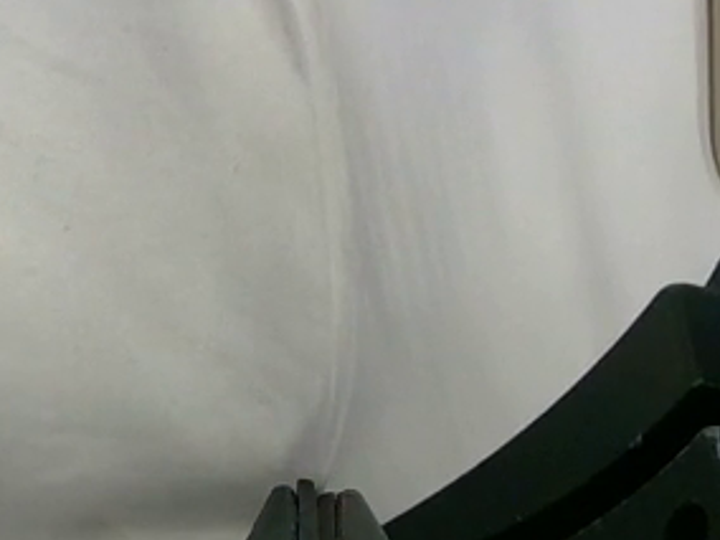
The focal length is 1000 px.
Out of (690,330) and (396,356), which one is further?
(396,356)

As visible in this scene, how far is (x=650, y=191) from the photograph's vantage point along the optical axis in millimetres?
301

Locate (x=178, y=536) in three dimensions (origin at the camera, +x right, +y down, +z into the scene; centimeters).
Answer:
(-3.3, 4.8, 17.4)

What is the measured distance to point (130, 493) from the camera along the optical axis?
0.557ft

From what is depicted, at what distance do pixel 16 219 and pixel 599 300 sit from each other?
175 mm

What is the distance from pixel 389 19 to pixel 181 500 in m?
0.118

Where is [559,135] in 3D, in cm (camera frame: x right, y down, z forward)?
(5.2, -3.5, 27.1)

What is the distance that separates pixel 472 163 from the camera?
0.248 m

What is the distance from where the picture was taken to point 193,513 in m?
0.172

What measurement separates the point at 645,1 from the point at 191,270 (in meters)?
0.184

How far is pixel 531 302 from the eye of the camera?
263 mm

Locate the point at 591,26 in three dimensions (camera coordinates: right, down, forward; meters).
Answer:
(0.063, -0.065, 0.281)

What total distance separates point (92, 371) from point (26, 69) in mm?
50

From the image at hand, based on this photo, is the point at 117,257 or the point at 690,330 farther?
the point at 117,257

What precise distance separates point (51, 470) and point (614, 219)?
18.2 cm

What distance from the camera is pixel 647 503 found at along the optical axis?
0.123 meters

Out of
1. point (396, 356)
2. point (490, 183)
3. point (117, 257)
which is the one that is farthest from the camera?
point (490, 183)

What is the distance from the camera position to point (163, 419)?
169 millimetres

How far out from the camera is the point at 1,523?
0.164 meters

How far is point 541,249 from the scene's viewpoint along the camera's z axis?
266 millimetres

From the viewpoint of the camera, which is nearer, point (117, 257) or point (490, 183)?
point (117, 257)

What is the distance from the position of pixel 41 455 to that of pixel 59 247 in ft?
0.115

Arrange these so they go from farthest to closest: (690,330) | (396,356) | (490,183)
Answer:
(490,183) → (396,356) → (690,330)
